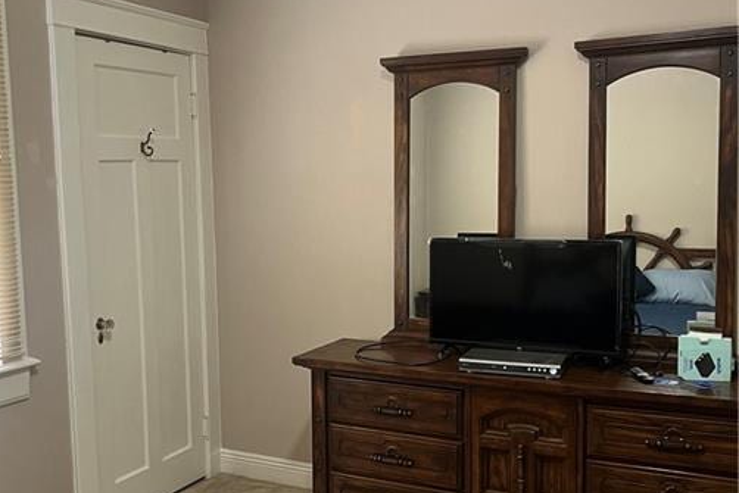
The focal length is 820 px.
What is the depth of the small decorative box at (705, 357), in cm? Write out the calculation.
Opposite edges: (676, 358), (733, 358)
Actual span ≈ 19.5 cm
Span in pixels = 733 - 676 = 57 px
Depth = focal length × actual span / span in pixels = 820 × 19.5 / 57 = 280.5 cm
